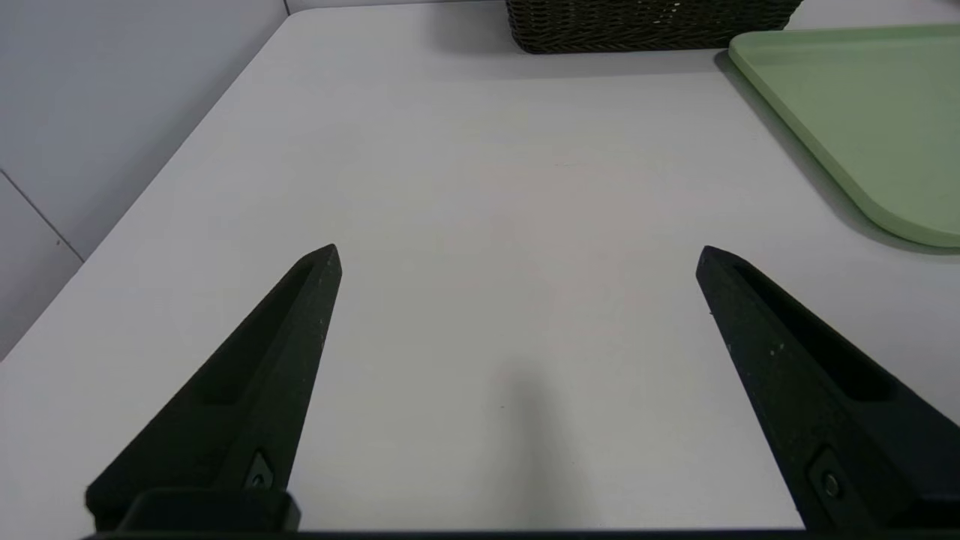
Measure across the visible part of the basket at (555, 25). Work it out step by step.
Physical size ~ 23.9 cm
Edge pixels: (511, 26), (783, 26)
Size in pixels = 783 - 511 = 272 px
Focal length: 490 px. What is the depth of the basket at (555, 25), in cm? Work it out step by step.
Distance = focal length * physical size / size in pixels = 490 * 23.9 / 272 = 43.1 cm
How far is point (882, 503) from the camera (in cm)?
6.5
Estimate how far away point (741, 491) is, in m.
0.166
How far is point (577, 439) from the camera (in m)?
0.183
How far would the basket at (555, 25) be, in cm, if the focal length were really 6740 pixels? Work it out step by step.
Distance = focal length * physical size / size in pixels = 6740 * 23.9 / 272 = 592.2 cm
